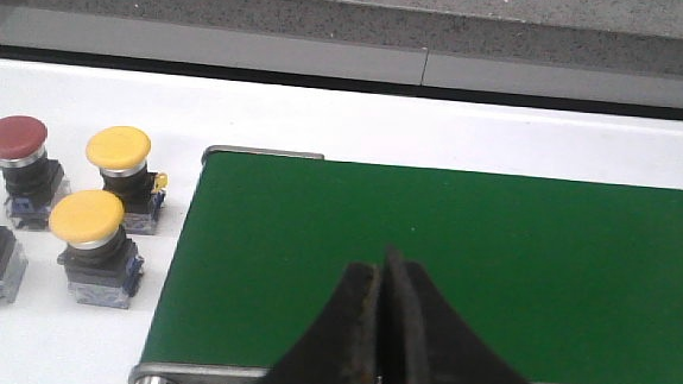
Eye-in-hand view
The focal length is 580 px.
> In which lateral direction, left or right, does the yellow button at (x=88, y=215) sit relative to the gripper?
Left.
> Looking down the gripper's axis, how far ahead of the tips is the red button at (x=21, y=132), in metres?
0.261 m.
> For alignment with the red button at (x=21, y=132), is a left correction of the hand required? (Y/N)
Y.
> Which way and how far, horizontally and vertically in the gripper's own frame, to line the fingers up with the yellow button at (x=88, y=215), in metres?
Left: 0.161 m and down: 0.069 m.
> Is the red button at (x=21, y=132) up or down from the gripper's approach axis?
Down.
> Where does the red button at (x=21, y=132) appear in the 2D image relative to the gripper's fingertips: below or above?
Above.
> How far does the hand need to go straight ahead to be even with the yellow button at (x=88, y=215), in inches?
8.1 in.
